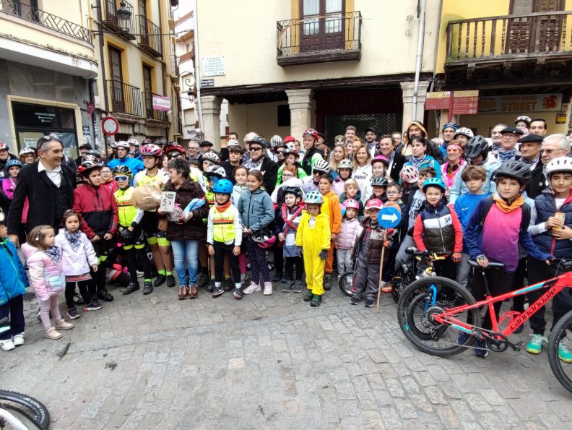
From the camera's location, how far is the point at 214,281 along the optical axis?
554cm

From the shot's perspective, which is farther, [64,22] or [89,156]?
[64,22]

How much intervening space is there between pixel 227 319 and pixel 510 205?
3.27m

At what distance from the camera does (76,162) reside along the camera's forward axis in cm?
977

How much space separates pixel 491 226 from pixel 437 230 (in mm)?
597

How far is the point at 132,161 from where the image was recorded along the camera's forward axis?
6870 mm

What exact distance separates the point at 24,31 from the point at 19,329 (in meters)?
10.1

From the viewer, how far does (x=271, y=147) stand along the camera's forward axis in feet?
28.0

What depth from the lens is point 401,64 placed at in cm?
1199

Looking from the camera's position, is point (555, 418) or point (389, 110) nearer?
point (555, 418)

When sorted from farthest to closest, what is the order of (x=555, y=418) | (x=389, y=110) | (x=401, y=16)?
1. (x=389, y=110)
2. (x=401, y=16)
3. (x=555, y=418)

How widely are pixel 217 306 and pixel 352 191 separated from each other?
247cm

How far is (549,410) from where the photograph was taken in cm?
306

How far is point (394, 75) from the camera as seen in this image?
12079mm

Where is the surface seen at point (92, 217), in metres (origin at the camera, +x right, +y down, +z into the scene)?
(-2.58, 0.04, 5.10)

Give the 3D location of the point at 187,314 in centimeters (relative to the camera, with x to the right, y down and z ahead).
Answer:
(-125, 125, 483)

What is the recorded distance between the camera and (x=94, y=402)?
3163mm

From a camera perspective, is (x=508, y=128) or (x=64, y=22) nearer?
(x=508, y=128)

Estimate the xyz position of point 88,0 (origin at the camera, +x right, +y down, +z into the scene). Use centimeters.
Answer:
(-712, -768, 1407)

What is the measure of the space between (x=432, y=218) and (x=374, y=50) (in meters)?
9.22

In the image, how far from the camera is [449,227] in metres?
4.35

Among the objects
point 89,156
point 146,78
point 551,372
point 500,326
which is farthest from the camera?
point 146,78

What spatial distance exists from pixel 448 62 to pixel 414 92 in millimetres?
1146
